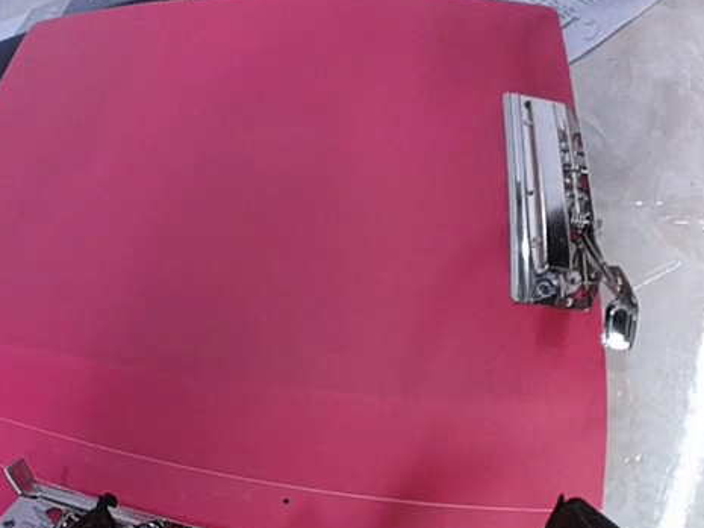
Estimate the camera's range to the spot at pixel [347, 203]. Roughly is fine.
202 millimeters or so.
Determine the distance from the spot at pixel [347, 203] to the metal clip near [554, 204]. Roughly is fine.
roughly 78 millimeters
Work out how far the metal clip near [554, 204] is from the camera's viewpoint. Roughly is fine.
The camera is 187 millimeters from the metal clip near [554, 204].
